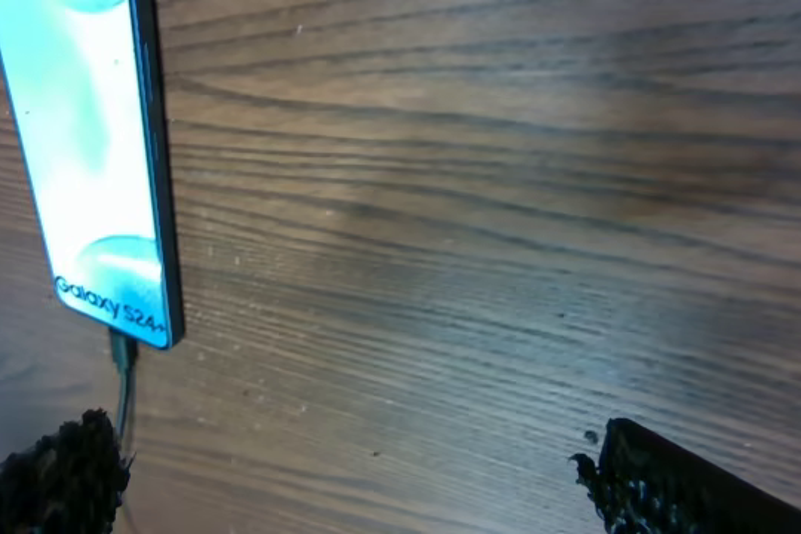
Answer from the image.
quick check: the phone @ (79, 54) left or right of the tool tip
(1) left (2) right
=> (1) left
Along the gripper's pointing direction, would the phone @ (79, 54) lie beyond a 0.2 metres advance?
(1) No (2) Yes
=> (1) No
Check the wrist cam and decide if the hand goes up or down to aim at the phone @ (79, 54).
(1) up (2) down
=> (1) up
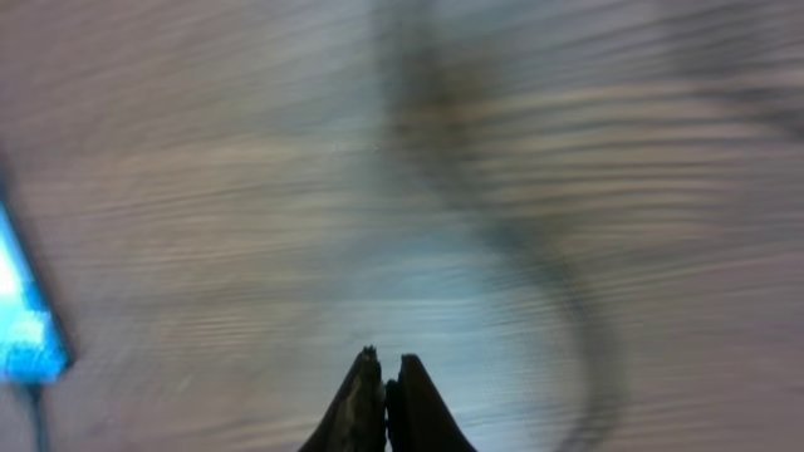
quick check: the phone @ (34, 357) left or right of the tool tip
(1) left (2) right
=> (1) left
Along the gripper's pointing direction, would the phone @ (34, 357) lie beyond a 0.077 metres advance?
(1) Yes (2) No
=> (1) Yes
